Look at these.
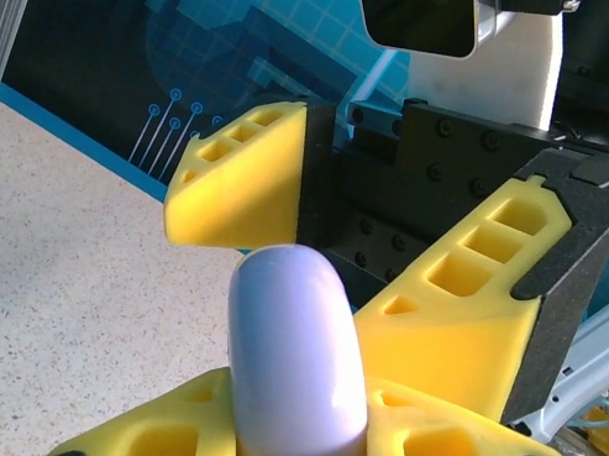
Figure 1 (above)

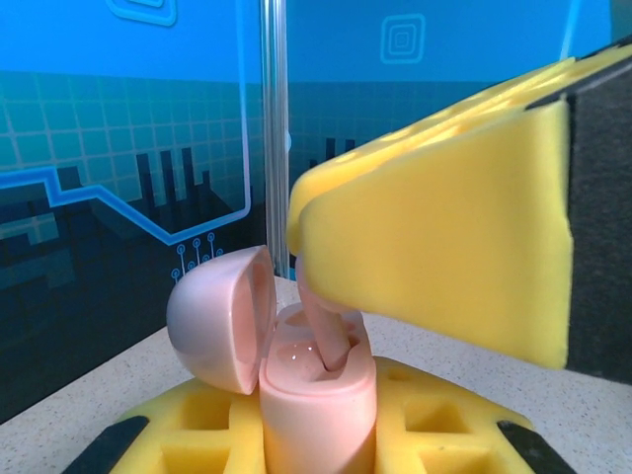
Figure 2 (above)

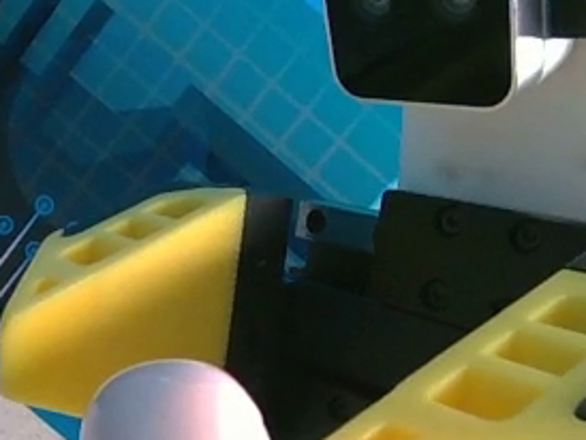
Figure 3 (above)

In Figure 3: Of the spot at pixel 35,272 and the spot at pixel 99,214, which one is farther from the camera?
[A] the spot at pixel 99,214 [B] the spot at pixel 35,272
A
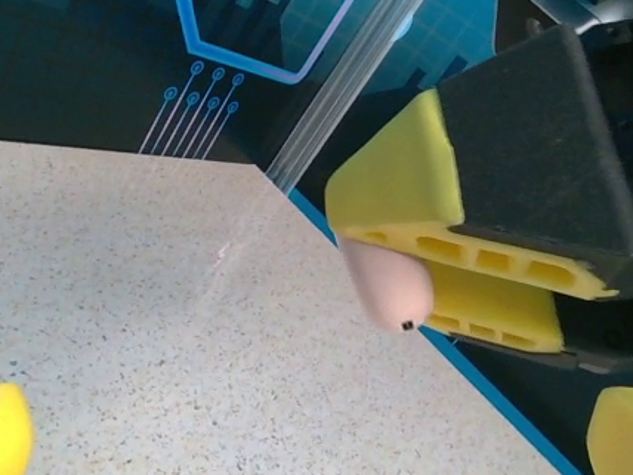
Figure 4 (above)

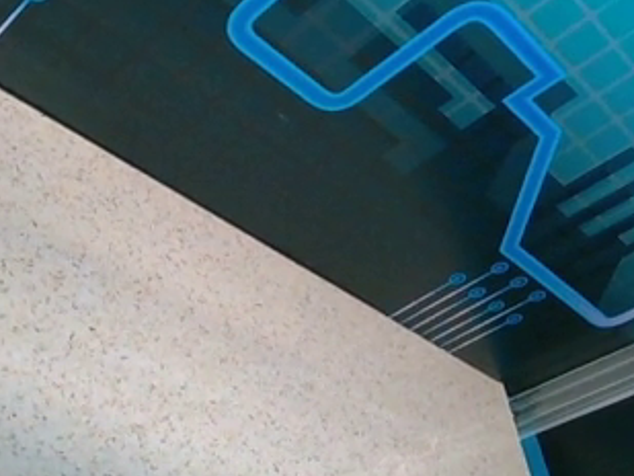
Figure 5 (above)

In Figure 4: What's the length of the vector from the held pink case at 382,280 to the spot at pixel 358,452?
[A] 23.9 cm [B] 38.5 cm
B
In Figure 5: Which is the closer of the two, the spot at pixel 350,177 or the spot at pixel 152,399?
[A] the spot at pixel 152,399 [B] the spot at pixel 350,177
A
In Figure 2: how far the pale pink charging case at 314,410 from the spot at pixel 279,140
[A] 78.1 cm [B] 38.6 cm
A
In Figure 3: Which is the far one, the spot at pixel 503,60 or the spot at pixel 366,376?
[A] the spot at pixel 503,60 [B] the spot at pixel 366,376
B
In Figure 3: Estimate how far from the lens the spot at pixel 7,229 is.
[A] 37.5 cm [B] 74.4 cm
B
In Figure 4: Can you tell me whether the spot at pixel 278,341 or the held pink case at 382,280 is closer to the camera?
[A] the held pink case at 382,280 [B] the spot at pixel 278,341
A
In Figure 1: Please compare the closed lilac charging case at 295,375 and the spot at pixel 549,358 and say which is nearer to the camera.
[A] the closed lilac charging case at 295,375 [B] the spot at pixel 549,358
A
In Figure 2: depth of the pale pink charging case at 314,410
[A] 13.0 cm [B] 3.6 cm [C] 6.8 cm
C
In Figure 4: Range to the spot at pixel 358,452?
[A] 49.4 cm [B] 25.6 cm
A
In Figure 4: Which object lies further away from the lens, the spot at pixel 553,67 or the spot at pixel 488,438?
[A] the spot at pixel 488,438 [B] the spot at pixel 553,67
A
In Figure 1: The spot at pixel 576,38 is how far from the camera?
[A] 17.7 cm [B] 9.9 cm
A
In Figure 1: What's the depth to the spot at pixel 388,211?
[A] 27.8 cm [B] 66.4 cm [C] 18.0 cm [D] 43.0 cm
C
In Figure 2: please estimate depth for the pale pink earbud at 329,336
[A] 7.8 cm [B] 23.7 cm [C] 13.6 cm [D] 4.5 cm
A
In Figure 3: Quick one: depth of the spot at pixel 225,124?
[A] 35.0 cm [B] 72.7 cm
B
